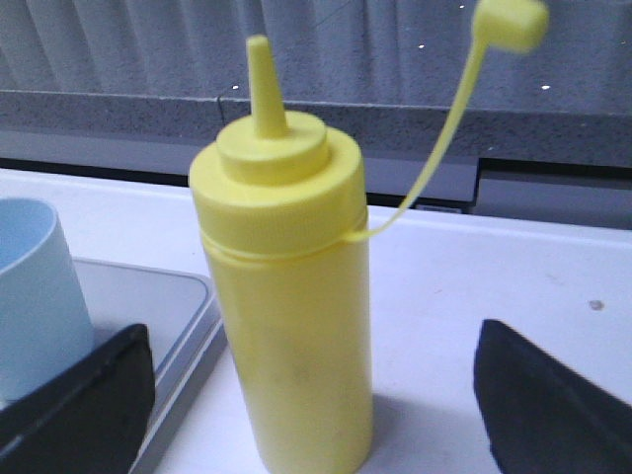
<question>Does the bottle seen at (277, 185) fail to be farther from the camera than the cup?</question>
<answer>yes</answer>
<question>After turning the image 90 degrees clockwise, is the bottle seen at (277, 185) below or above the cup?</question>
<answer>below</answer>
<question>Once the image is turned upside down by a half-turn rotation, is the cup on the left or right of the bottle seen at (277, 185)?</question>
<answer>right</answer>
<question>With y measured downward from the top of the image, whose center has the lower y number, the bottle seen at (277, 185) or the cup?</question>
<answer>the bottle</answer>
